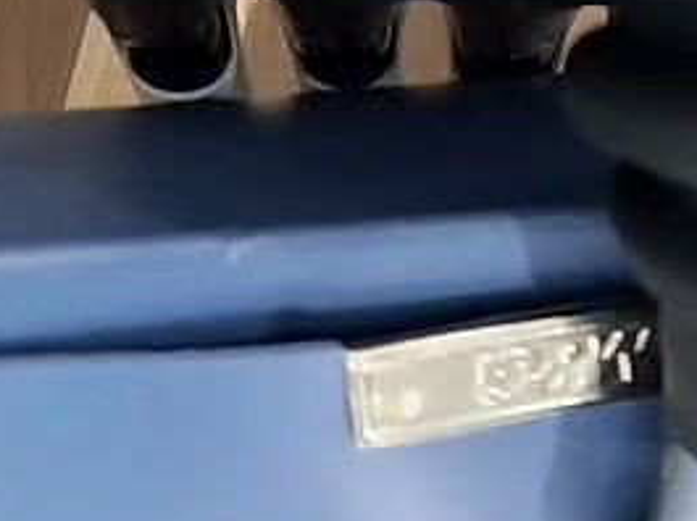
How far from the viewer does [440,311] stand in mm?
85

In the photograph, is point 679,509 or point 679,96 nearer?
point 679,96

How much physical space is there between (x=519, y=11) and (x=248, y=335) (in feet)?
0.140

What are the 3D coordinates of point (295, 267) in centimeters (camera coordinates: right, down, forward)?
(-0.5, 0.1, 8.0)

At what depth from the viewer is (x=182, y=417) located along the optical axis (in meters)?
0.082

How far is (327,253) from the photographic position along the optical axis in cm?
8.0

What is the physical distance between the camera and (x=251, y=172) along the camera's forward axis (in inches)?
3.51

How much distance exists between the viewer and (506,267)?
0.084 metres

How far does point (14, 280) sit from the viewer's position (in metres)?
0.076

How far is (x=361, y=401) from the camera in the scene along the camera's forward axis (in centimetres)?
8.4

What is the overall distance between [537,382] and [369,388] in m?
0.018

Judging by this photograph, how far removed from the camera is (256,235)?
0.079m

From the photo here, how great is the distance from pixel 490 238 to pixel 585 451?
2.9 cm

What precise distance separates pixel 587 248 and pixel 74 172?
51 mm

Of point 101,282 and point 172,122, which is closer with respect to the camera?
point 101,282

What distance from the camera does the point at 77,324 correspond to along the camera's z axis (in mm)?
78

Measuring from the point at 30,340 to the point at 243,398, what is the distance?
0.063 feet

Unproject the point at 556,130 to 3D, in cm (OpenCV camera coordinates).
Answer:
(2.4, -1.4, 9.8)

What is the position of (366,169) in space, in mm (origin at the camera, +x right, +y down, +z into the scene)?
(2, -9, 90)
